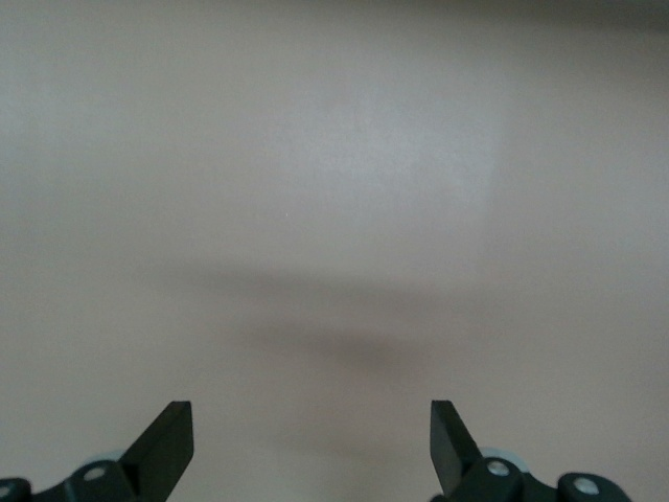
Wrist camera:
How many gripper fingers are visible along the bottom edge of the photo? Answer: Two gripper fingers
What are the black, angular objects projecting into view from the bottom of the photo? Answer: The robot's gripper fingers
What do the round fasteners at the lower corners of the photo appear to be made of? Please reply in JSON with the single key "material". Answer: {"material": "metal"}
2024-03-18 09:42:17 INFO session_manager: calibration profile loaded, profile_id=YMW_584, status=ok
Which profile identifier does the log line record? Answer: The log line records the profile identifier YMW_584.
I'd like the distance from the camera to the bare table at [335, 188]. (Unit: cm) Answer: About 56.4 cm
